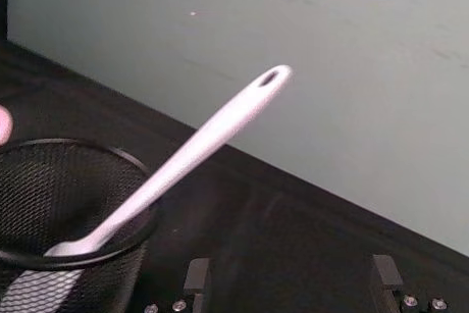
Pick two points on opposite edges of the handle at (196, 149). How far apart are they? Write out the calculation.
True size ≈ 13.4 cm
Edge pixels: (88, 245), (289, 67)
Apparent size = √((289 - 88)² + (245 - 67)²) = 268 px
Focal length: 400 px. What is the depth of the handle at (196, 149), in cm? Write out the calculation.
Depth = focal length × true size / apparent size = 400 × 13.4 / 268 = 20.0 cm
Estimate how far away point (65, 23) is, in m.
0.833
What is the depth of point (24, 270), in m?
0.155
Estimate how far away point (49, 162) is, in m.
0.213
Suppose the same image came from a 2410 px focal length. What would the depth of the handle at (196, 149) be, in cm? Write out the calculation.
Depth = focal length × true size / apparent size = 2410 × 13.4 / 268 = 120.5 cm
